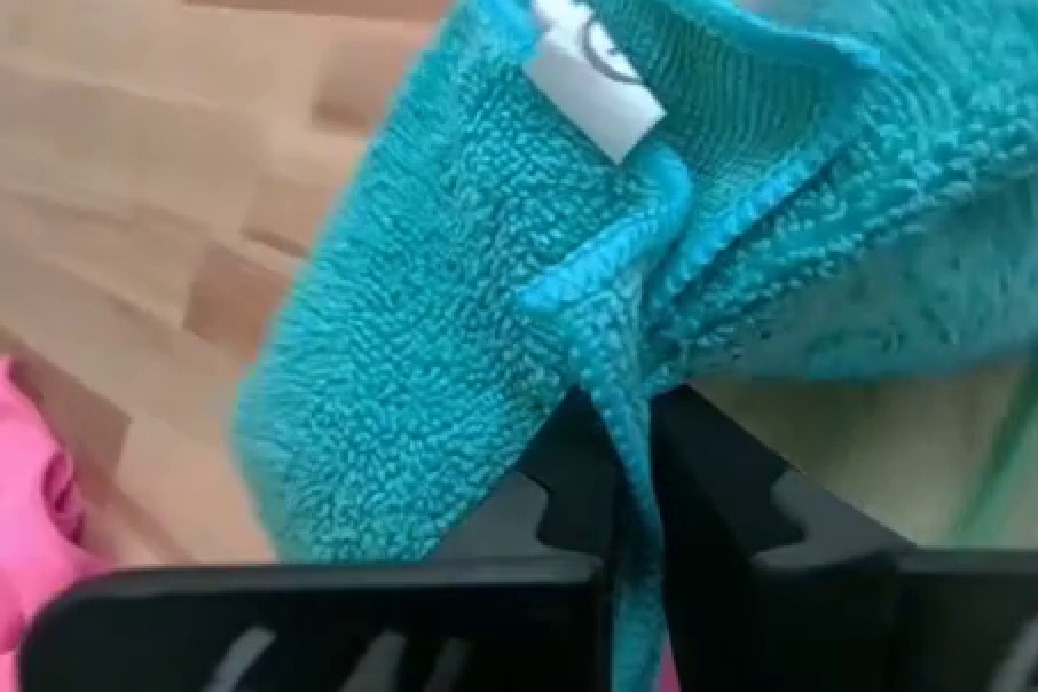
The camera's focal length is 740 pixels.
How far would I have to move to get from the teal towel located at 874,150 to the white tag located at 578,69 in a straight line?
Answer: 4.1 cm
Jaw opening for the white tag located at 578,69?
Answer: 1.2 cm
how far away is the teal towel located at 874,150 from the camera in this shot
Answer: 9.5 cm
